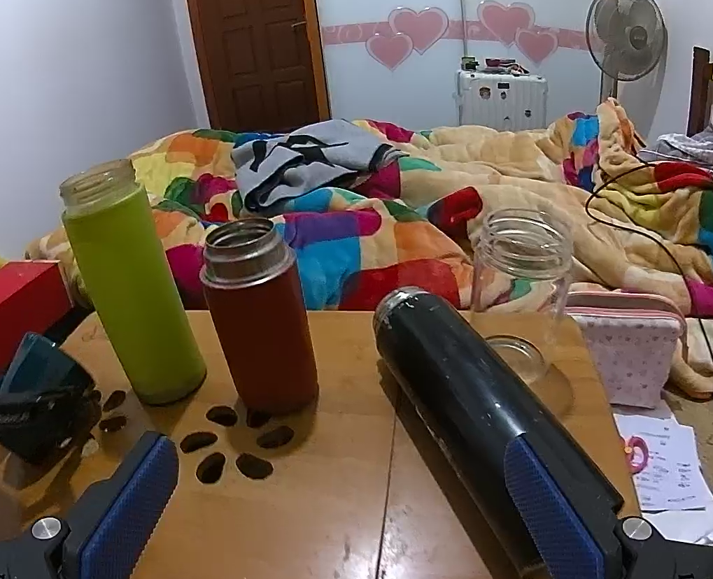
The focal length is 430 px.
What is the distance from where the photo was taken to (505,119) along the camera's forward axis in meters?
1.635

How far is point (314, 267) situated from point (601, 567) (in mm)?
542

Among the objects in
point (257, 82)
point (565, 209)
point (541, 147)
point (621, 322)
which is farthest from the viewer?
point (257, 82)

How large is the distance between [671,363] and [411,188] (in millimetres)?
546

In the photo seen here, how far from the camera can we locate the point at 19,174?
1.260 metres

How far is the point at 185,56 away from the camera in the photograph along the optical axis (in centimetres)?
254.2

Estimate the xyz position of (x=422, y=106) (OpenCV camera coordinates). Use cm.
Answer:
(35.1, -95.8, 209.9)

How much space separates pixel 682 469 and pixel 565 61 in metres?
2.130

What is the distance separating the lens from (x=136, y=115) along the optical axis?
208.0cm

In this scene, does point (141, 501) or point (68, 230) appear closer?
point (141, 501)

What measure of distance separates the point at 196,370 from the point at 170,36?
9.556ft

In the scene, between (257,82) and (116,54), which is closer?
(116,54)

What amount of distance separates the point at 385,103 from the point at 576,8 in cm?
118.4

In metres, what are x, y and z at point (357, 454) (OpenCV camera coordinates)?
(0.001, 0.106, 0.263)

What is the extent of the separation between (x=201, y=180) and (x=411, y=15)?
1.512 m

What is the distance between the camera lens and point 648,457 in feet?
1.333

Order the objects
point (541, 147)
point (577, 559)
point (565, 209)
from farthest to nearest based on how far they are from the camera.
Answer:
1. point (541, 147)
2. point (565, 209)
3. point (577, 559)

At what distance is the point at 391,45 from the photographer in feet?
6.376

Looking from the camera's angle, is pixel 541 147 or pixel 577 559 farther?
pixel 541 147

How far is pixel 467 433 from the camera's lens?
0.210 metres

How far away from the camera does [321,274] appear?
583 mm

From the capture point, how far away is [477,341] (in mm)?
257

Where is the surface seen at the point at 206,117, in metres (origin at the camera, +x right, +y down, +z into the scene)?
(-1.073, -1.270, 2.828)
